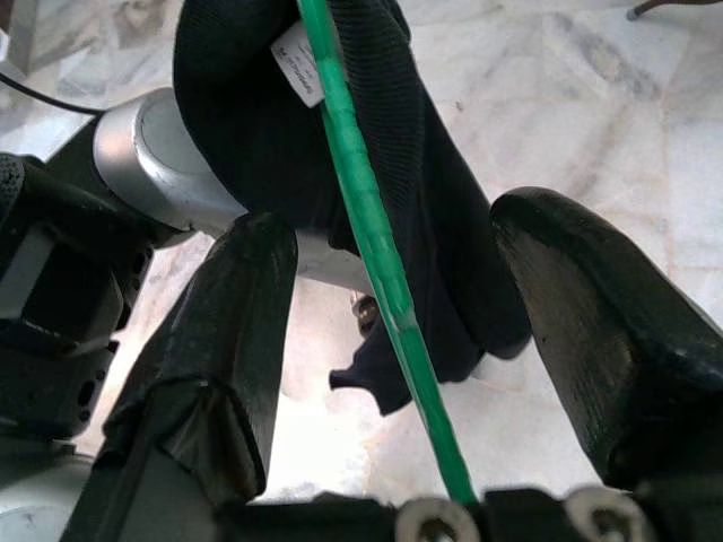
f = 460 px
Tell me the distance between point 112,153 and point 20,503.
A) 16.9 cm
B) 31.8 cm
A
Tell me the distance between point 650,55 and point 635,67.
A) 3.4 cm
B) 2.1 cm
A
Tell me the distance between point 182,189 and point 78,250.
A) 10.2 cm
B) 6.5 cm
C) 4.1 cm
B
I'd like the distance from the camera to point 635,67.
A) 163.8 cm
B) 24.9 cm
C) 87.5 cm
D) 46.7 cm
C
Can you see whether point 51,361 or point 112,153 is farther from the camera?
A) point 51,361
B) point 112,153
B
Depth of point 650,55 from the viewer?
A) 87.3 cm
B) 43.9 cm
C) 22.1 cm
A
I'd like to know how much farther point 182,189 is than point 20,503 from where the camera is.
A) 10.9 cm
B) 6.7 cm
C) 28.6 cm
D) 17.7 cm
B
